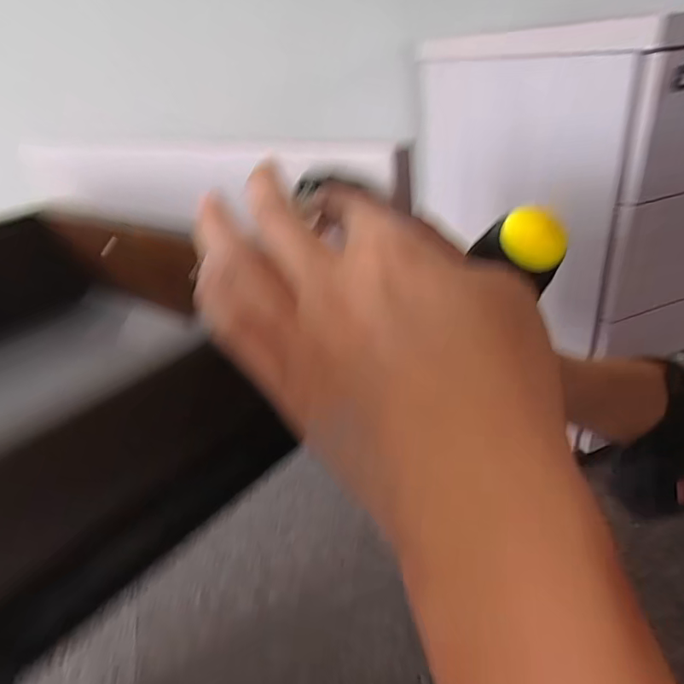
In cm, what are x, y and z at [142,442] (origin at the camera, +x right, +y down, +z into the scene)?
(-7.0, 3.5, 18.1)

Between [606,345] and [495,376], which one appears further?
[606,345]

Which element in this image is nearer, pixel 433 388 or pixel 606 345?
pixel 433 388

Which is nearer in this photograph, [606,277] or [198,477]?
[198,477]

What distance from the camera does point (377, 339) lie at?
0.14 meters

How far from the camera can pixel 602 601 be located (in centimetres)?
10.3

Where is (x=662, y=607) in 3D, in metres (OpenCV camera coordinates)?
(0.334, 0.277, 0.507)

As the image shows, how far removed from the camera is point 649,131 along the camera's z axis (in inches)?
19.05

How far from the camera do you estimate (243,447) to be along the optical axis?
19.7 centimetres

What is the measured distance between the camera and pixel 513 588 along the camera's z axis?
0.11m

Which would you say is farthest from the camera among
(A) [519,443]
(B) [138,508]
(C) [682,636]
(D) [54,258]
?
(C) [682,636]

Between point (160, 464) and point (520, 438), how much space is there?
0.12 metres

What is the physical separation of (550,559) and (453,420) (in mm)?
39

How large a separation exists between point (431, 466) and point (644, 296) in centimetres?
54.3

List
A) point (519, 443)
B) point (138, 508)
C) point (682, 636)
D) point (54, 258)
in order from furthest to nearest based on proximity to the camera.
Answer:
point (682, 636) → point (54, 258) → point (138, 508) → point (519, 443)

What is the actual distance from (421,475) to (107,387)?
0.12 meters

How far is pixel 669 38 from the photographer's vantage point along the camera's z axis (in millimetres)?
422

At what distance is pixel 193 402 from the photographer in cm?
18.9

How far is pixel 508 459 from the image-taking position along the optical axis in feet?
0.40

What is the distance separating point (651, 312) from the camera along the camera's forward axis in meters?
0.57

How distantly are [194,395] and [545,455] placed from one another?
0.12 m

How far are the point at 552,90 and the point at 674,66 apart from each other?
125 millimetres

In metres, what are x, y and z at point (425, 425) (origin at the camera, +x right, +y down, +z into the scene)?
(0.022, 0.022, 0.130)
